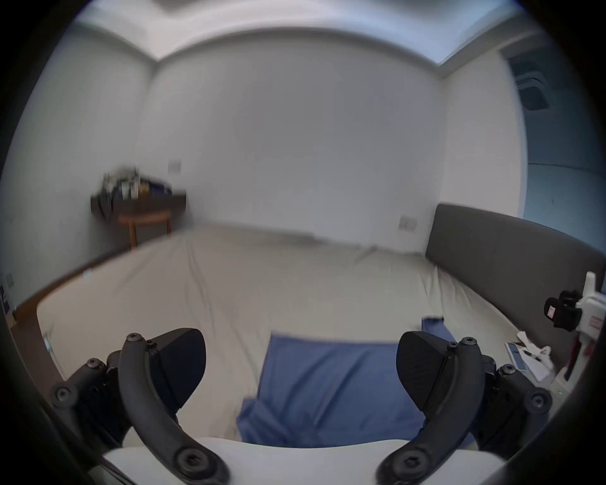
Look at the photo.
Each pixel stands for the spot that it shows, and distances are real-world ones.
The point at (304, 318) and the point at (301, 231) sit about 0.99 meters from each other.
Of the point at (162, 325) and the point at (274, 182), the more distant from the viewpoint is the point at (274, 182).
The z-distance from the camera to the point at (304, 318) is 0.52 meters.
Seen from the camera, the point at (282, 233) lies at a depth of 1.45 meters.
